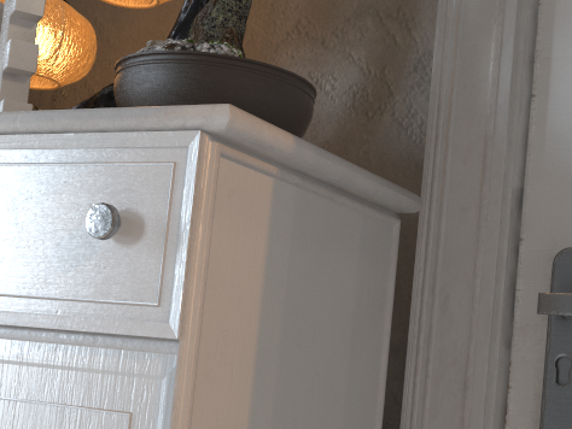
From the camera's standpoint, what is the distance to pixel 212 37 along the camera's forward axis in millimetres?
1027

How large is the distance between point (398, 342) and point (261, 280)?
33 cm

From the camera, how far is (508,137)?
1.08 metres

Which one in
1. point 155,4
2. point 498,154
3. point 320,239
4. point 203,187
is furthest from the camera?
point 155,4

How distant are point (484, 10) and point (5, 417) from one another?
24.4 inches

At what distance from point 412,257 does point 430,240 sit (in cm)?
7

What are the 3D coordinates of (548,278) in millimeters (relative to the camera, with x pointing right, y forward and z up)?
(264, 1058, -65)

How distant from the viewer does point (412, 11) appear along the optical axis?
122cm

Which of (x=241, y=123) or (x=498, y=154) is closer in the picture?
(x=241, y=123)

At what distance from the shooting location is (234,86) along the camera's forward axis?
956 mm

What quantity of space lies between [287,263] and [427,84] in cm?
38

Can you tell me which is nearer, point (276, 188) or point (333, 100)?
point (276, 188)

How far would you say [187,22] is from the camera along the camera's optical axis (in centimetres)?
116

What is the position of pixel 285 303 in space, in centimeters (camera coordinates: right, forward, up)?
(0, 90, -7)

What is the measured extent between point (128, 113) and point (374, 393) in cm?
39

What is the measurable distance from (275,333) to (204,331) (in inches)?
4.0

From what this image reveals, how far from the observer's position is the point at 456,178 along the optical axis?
1.09m

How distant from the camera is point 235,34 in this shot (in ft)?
3.42

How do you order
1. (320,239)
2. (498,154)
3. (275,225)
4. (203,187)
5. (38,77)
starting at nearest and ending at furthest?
(203,187) → (275,225) → (320,239) → (498,154) → (38,77)

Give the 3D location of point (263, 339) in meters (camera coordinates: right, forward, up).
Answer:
(-0.02, 0.87, -0.10)

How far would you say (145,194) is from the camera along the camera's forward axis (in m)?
0.82

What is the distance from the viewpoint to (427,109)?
3.89 ft

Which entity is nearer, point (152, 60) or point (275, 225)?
point (275, 225)
